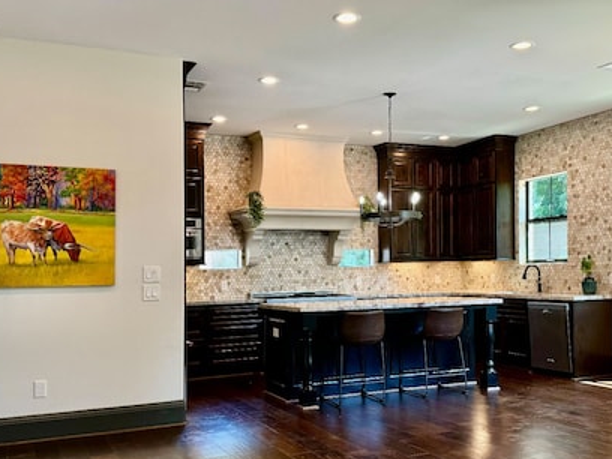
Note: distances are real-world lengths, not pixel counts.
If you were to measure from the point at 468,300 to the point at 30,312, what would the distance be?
3.95 metres

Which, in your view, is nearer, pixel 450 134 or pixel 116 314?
pixel 116 314

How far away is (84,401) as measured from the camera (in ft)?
16.9

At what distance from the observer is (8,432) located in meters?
4.94

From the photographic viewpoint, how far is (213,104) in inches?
283

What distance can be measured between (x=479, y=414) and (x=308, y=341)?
1.54 metres

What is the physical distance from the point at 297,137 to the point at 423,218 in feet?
7.02

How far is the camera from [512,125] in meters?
8.33

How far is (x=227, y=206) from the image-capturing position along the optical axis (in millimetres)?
8944

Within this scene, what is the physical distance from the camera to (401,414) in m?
5.64

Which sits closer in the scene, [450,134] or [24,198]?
[24,198]

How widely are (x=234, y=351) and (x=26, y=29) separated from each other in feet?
14.6

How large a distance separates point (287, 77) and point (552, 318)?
385 cm

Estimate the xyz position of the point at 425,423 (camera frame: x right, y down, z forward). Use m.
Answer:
(0.90, 1.46, 5.30)

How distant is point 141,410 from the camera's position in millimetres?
5292

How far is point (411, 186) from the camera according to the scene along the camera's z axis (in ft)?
31.7

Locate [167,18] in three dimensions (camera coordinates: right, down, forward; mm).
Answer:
(-897, -1367, 4626)

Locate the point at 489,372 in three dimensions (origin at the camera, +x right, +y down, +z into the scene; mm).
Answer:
(1758, 1370, 6717)

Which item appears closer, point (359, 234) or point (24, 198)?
point (24, 198)

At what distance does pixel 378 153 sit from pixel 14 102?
5629 millimetres

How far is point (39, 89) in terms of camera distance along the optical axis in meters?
5.10
